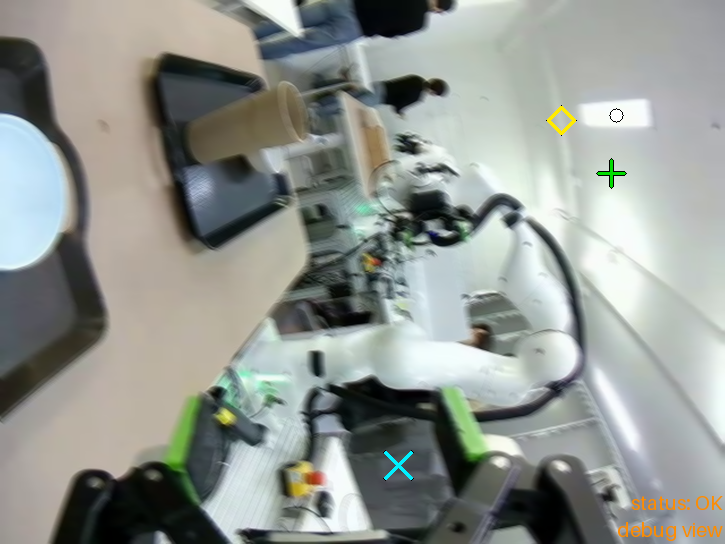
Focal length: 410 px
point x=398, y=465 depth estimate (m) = 3.54
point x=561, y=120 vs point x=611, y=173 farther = point x=561, y=120
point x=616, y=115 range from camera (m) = 2.44
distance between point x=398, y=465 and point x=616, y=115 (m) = 3.49
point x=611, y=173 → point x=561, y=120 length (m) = 1.02
